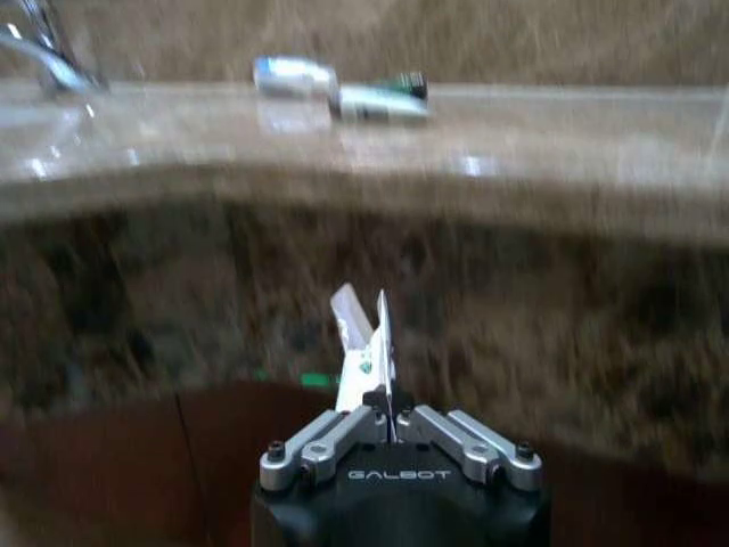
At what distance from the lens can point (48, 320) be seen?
0.355 m

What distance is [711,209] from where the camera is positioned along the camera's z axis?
213 mm
